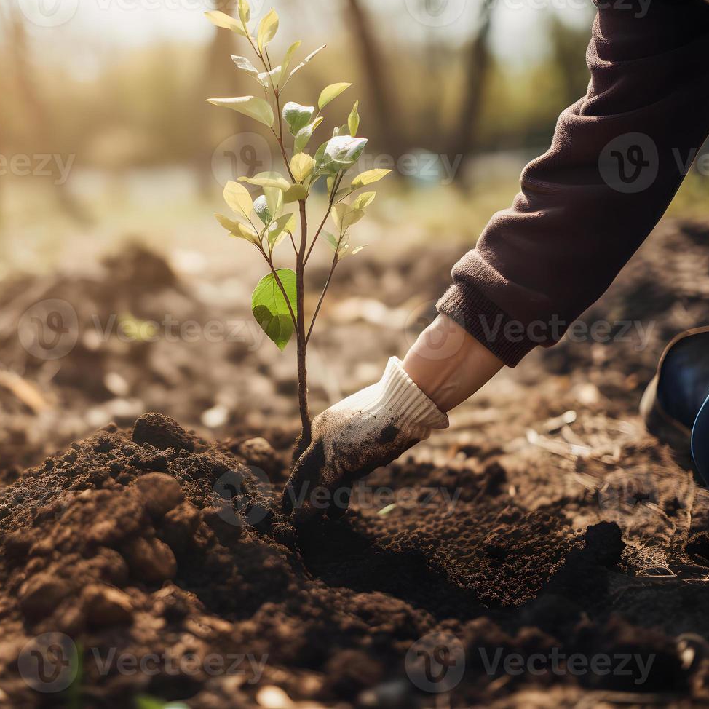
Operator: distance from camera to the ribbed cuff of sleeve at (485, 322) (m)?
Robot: 0.561
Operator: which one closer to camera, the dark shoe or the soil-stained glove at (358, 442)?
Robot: soil-stained glove
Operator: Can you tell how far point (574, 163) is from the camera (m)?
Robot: 0.556
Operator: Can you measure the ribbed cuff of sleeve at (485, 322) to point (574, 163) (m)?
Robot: 0.141
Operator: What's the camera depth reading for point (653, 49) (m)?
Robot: 0.529
